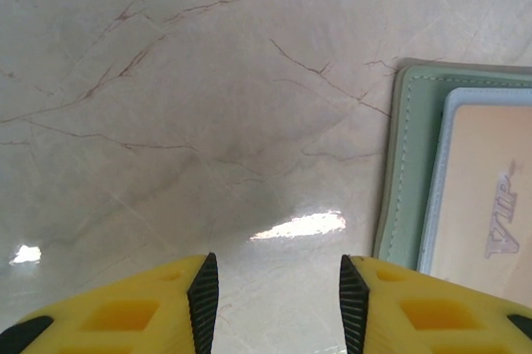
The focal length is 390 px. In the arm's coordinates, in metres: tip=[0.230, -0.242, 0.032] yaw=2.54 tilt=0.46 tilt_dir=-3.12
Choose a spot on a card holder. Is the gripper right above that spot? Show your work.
Card holder: at (408, 167)
Where the gripper would land: (256, 245)
Error right in the picture ≈ 0.049 m
Error up in the picture ≈ 0.017 m
Picture right, in the arm's axes = (cos(yaw), sin(yaw)) = (cos(2.54), sin(2.54)) = (-0.824, 0.566)
Picture up, in the arm's axes = (-sin(yaw), cos(yaw)) = (-0.566, -0.824)
Move = error right * picture right + error up * picture up = 0.049 * (-0.824, 0.566) + 0.017 * (-0.566, -0.824) = (-0.050, 0.014) m
Target = tip + move = (0.230, -0.242) + (-0.050, 0.014) = (0.180, -0.228) m
Distance to move = sqrt((-0.050)^2 + 0.014^2) = 0.052 m
Lined up (within 0.02 m)? 0.052 >= 0.02, so no
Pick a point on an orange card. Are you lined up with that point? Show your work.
Orange card: at (501, 187)
Where the gripper would land: (256, 245)
Error right in the picture ≈ 0.090 m
Error up in the picture ≈ 0.005 m
Picture right, in the arm's axes = (cos(yaw), sin(yaw)) = (cos(2.54), sin(2.54)) = (-0.824, 0.566)
Picture up, in the arm's axes = (-sin(yaw), cos(yaw)) = (-0.566, -0.824)
Move = error right * picture right + error up * picture up = 0.090 * (-0.824, 0.566) + 0.005 * (-0.566, -0.824) = (-0.077, 0.047) m
Target = tip + move = (0.230, -0.242) + (-0.077, 0.047) = (0.153, -0.195) m
Distance to move = sqrt((-0.077)^2 + 0.047^2) = 0.090 m
Lined up (within 0.02 m)? 0.090 >= 0.02, so no
